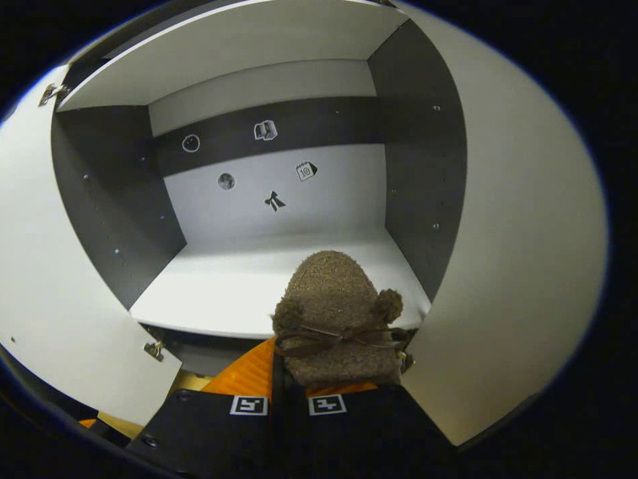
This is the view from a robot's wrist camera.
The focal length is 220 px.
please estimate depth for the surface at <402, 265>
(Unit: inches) 14.1 in.
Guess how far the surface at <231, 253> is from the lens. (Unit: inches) 17.6 in.
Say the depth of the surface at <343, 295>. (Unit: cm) 13.9 cm.
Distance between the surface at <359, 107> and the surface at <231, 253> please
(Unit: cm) 44.4 cm.
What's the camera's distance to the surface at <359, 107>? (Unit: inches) 14.0 in.
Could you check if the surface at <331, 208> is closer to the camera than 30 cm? No.
